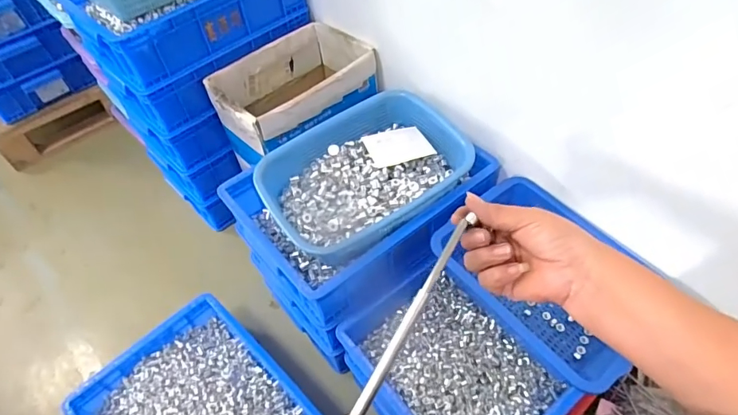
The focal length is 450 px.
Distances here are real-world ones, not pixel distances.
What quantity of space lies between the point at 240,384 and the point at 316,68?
0.704m

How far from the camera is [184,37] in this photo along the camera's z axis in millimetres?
836

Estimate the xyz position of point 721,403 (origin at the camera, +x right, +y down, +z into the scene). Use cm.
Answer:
(23.7, 13.2, 30.2)

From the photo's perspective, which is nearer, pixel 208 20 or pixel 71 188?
pixel 208 20

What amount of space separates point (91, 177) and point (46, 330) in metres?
0.613

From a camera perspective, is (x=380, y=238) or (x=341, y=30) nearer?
(x=380, y=238)

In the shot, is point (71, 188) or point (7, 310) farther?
point (71, 188)

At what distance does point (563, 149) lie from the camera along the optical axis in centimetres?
72.1

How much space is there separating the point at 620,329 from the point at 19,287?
1.253m

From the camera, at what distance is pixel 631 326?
33.9cm

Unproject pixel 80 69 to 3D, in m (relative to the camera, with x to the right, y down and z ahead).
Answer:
(-0.860, -0.411, 1.324)

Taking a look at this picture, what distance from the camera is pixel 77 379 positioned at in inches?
35.60

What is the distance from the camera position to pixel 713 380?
0.304m

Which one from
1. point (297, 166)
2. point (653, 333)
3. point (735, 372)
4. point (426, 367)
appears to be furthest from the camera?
point (297, 166)

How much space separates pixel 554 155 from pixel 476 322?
0.300m

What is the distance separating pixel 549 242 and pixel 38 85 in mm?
1479

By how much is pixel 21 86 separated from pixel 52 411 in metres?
0.913

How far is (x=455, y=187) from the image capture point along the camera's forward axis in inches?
30.99

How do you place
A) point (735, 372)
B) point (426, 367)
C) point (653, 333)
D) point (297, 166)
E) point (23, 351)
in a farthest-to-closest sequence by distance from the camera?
point (23, 351)
point (297, 166)
point (426, 367)
point (653, 333)
point (735, 372)

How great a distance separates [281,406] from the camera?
2.548 feet

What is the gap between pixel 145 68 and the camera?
0.812 meters

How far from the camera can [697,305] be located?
1.055 feet

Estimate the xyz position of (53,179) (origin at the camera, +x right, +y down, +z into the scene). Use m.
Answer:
(-0.964, -0.085, 1.351)
